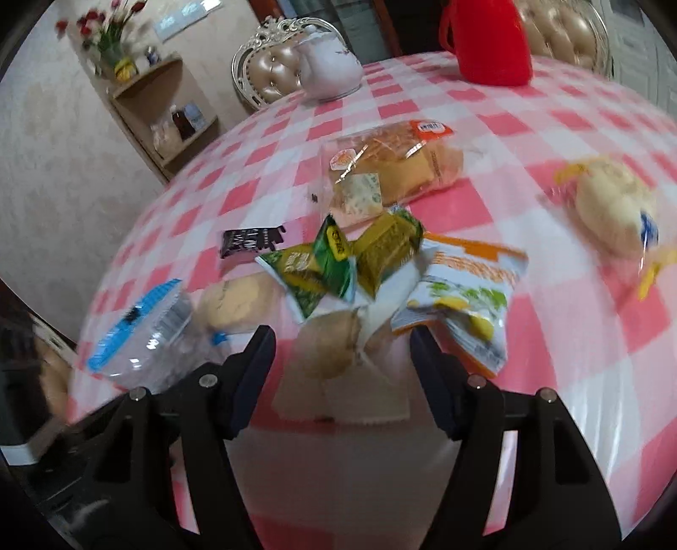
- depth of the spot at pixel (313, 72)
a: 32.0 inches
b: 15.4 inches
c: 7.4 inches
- b
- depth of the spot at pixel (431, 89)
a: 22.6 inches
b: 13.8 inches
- b
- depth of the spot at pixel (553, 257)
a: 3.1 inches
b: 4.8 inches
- b
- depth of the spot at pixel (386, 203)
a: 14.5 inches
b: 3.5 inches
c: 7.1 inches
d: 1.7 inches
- c
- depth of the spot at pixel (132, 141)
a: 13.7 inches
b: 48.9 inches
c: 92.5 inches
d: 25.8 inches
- d
